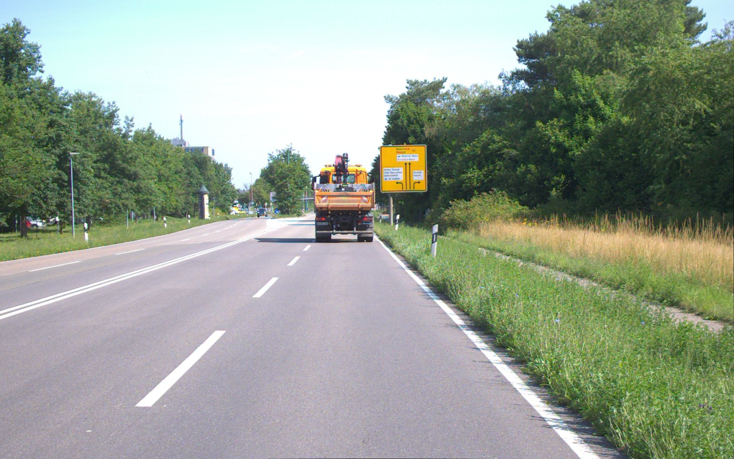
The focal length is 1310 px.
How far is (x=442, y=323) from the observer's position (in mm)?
16875

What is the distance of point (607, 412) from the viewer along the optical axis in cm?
907

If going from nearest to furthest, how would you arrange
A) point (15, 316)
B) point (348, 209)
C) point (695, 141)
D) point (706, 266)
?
point (15, 316), point (706, 266), point (348, 209), point (695, 141)

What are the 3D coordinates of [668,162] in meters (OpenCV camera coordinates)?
(14.31, -2.91, 61.77)

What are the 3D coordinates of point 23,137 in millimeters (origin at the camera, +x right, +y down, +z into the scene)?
(-19084, -4887, 73335)

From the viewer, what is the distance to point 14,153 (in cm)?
7186

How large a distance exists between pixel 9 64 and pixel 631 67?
3525cm

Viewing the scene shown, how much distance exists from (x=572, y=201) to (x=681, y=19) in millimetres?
15330

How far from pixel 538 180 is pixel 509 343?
198 ft

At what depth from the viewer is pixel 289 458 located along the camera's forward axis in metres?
7.96

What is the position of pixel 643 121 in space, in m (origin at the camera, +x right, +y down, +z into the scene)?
(14.07, -5.21, 66.07)

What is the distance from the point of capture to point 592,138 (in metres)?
72.7

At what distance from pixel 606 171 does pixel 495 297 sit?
49.7 meters

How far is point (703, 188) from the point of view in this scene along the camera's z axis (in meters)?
58.1

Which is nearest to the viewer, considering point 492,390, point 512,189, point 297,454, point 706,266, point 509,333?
point 297,454

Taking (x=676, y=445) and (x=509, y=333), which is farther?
(x=509, y=333)

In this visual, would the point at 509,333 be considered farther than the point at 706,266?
No

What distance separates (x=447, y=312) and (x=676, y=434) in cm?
1116

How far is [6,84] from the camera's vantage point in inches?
2829

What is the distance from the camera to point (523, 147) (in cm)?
7910

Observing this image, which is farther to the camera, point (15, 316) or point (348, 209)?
point (348, 209)

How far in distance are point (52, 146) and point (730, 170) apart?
121ft

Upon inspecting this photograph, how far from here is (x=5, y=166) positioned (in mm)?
72171
